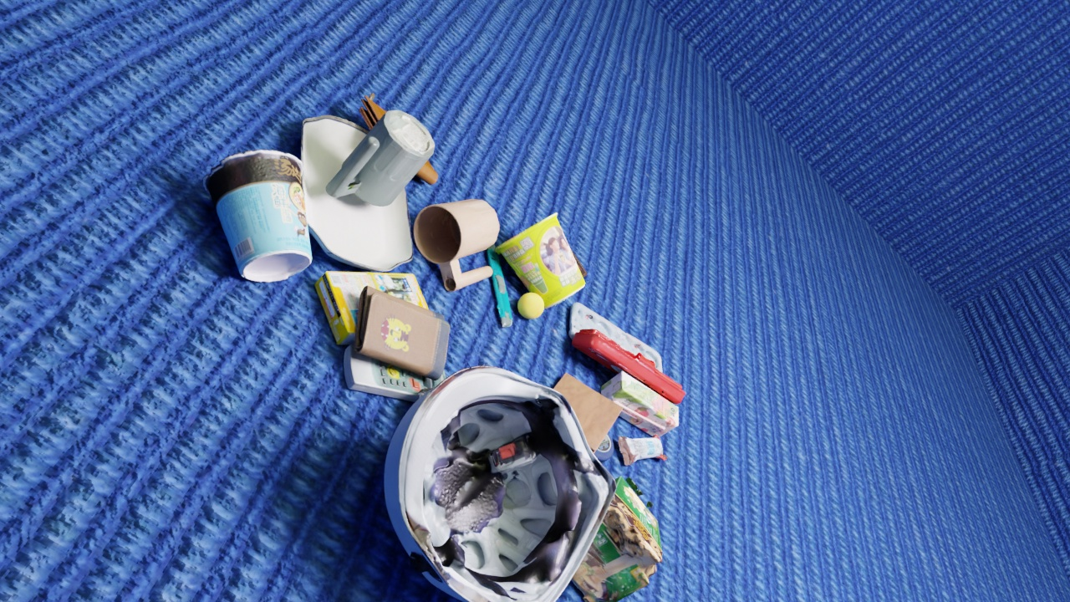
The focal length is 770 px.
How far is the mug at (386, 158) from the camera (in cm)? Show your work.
Edge pixels: (407, 113), (335, 197)
Physical span ≈ 14.4 cm
Apparent span = √((407 - 335)² + (197 - 113)²) = 111 px
Depth = focal length × physical span / apparent span = 770 × 14.4 / 111 = 99.9 cm
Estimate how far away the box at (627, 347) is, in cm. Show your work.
Edge pixels: (569, 320), (685, 393)
Physical span ≈ 22.2 cm
Apparent span = √((685 - 569)² + (393 - 320)²) = 137 px
Depth = focal length × physical span / apparent span = 770 × 22.2 / 137 = 124.8 cm
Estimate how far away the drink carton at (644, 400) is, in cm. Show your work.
Edge pixels: (606, 382), (675, 427)
Physical span ≈ 12.9 cm
Apparent span = √((675 - 606)² + (427 - 382)²) = 82 px
Depth = focal length × physical span / apparent span = 770 × 12.9 / 82 = 121.1 cm
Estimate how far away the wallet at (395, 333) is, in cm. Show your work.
Edge pixels: (358, 318), (447, 350)
Physical span ≈ 11.3 cm
Apparent span = √((447 - 358)² + (350 - 318)²) = 95 px
Depth = focal length × physical span / apparent span = 770 × 11.3 / 95 = 91.6 cm
